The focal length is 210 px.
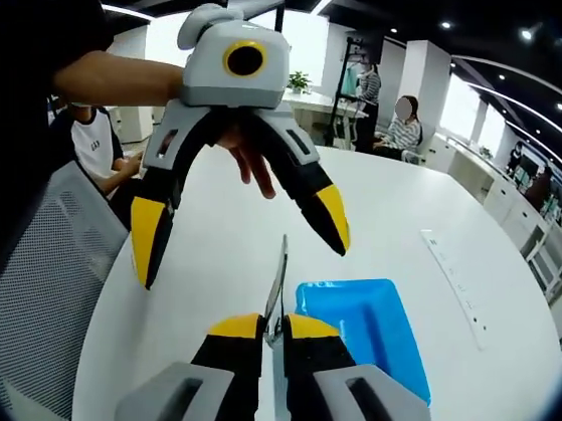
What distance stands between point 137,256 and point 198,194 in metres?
0.33

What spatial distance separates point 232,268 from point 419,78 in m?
4.38

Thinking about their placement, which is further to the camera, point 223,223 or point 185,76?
point 223,223

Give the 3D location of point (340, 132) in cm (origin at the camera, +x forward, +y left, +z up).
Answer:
(223.1, -67.2, 89.2)

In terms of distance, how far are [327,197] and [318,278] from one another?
0.17 metres

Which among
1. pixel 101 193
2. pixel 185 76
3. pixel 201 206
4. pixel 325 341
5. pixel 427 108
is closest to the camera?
pixel 325 341

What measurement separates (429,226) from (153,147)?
549mm

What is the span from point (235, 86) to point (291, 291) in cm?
23.6

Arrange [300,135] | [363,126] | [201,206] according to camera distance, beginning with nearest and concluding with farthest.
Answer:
[300,135], [201,206], [363,126]

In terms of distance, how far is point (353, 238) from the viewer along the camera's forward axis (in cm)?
35.8

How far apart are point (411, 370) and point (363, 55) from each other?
2005 millimetres

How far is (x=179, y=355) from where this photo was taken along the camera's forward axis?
16.8 centimetres

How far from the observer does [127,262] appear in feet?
0.81

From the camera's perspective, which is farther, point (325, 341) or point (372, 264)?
point (372, 264)

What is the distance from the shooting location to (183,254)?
0.927 ft

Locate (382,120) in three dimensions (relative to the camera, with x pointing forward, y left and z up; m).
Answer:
(3.732, -2.085, 1.874)

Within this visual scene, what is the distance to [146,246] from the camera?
9.9 centimetres

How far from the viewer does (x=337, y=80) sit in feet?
11.39

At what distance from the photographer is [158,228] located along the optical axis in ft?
0.34

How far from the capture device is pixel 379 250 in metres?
0.34

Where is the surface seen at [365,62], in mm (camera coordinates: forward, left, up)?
(1380, -720, 1261)

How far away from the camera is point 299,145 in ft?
0.52

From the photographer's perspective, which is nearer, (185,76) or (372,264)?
(185,76)
